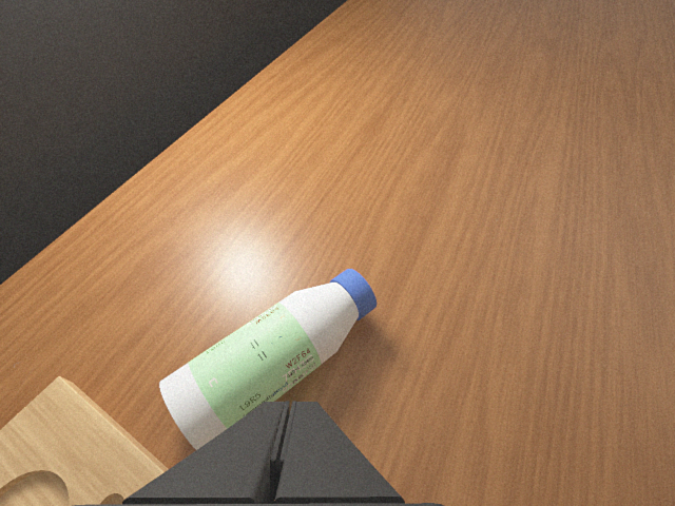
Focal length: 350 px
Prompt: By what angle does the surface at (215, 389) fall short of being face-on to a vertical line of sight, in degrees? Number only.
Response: 18

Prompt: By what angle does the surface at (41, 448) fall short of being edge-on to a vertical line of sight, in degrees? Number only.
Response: 90

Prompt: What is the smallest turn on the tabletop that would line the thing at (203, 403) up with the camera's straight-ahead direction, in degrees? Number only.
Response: 51

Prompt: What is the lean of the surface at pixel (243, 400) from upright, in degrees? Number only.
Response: 39

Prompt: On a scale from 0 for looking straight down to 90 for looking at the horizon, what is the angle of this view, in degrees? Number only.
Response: 36

